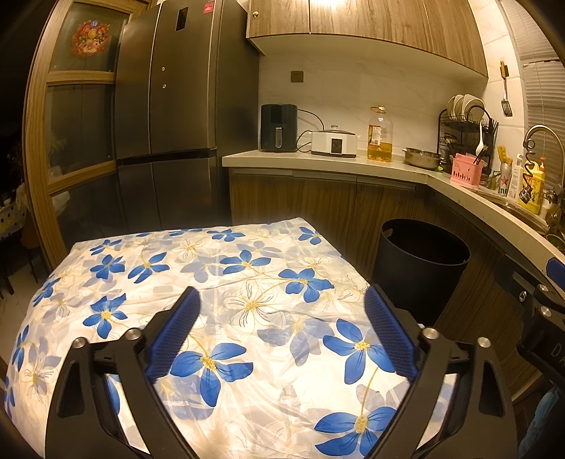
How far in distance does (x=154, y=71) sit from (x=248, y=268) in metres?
1.071

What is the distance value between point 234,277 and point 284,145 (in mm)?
993

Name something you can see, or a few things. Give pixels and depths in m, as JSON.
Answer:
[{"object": "blue-flowered cloth", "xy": [212, 268], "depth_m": 0.403}]

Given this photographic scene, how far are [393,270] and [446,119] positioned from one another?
4.588 ft

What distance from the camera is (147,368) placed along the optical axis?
0.173 feet

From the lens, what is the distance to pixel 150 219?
1081 mm

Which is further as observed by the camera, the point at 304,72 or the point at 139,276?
the point at 304,72

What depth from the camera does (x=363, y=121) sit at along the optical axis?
4.098 ft

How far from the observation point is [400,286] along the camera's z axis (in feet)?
1.195

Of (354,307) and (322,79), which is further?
(322,79)

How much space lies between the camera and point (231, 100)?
3.142 ft

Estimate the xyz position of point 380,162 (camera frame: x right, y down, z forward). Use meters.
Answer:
(0.508, -0.346, 0.992)

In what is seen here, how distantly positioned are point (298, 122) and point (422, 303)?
133.0 centimetres

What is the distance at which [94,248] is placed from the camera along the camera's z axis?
1.434 feet

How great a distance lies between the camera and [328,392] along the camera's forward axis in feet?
0.649

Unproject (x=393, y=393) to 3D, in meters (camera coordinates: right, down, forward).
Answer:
(0.137, 0.197, 0.183)

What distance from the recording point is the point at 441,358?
0.049 meters

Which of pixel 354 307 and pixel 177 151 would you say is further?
pixel 177 151
